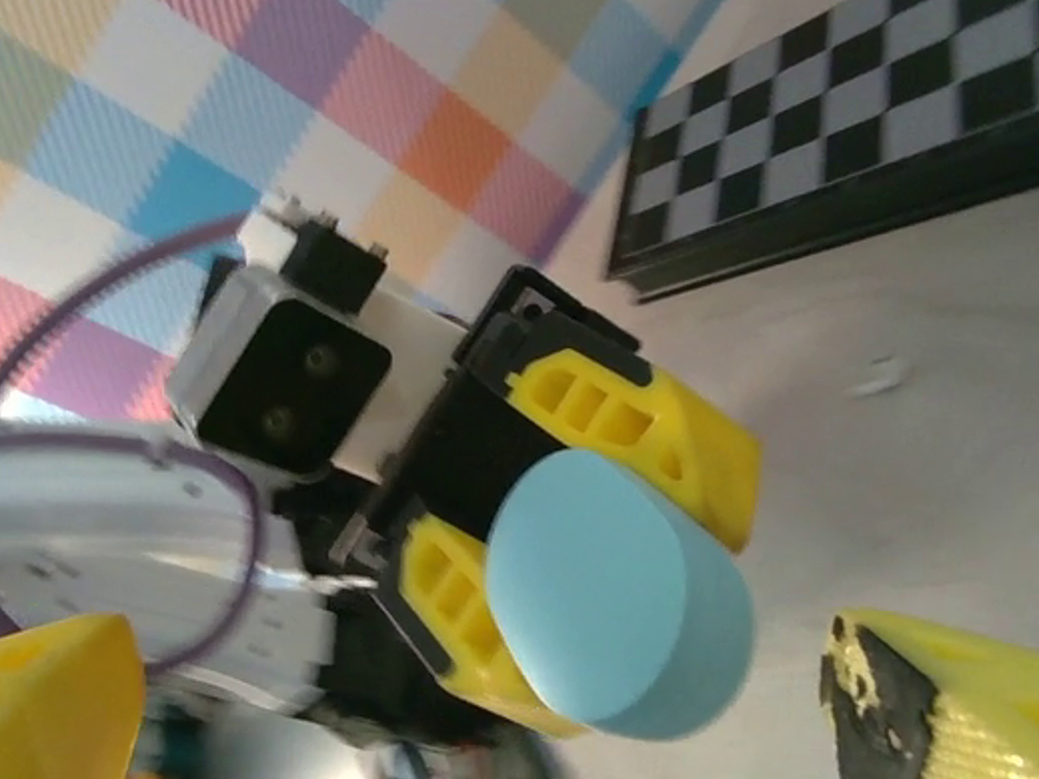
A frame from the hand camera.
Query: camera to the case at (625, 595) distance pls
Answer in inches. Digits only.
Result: 5.2
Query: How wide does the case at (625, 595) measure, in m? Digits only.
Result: 0.055
